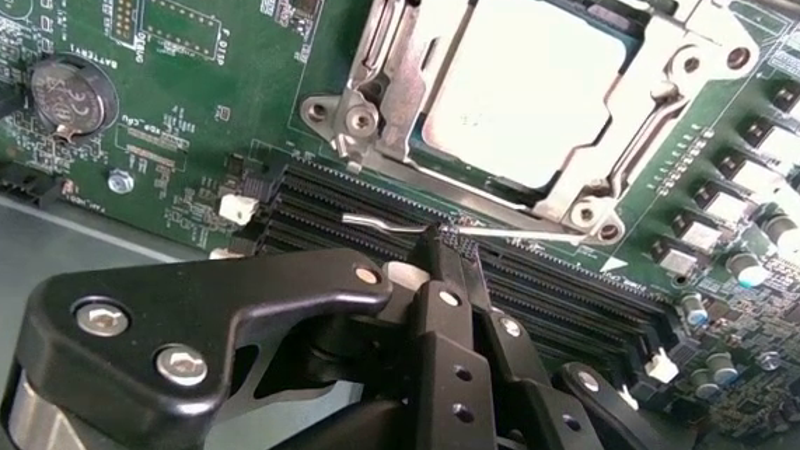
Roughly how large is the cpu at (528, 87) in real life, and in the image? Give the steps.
True size ≈ 4.3 cm
Edges: (491, 172), (564, 10)
Size in pixels = √((564 - 491)² + (172 - 10)²) = 178 px
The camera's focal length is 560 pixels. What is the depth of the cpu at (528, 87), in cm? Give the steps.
Depth = focal length · true size / size in pixels = 560 · 4.3 / 178 = 13.5 cm
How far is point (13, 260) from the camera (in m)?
0.162
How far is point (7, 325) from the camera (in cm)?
14.6
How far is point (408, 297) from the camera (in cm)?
12.6
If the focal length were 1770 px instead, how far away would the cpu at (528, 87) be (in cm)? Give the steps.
Depth = focal length · true size / size in pixels = 1770 · 4.3 / 178 = 42.8 cm
